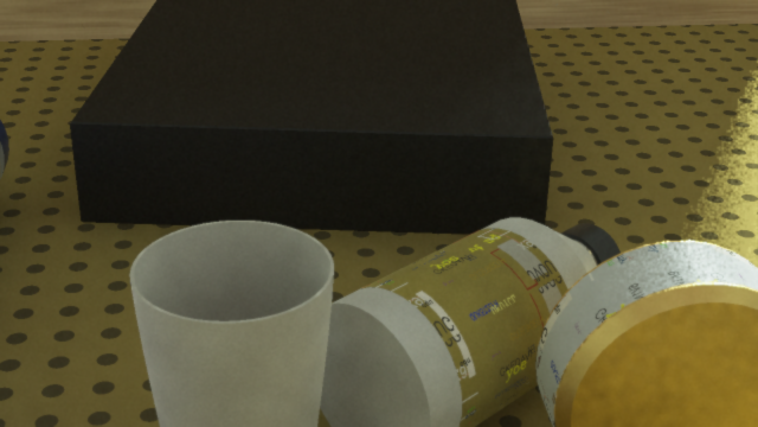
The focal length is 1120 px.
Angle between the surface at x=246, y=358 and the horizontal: 86 deg
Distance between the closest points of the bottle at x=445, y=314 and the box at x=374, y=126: 6.2cm
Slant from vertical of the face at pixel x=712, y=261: 80 deg
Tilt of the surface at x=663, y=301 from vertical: 42 deg
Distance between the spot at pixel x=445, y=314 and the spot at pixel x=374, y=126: 16.9cm
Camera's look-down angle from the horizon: 28 deg
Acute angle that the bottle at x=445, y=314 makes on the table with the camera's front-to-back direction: 45 deg
